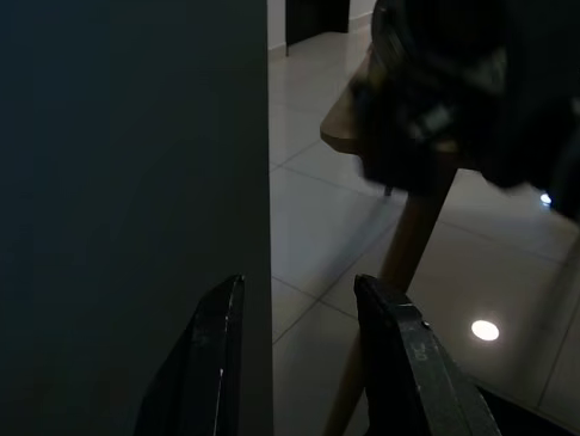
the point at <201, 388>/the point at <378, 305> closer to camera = The point at <201, 388>
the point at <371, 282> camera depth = 10.7 centimetres
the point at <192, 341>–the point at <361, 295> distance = 4.2 centimetres
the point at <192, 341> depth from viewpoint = 8.4 centimetres
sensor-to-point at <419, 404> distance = 7.4 centimetres
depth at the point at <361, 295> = 10.9 centimetres
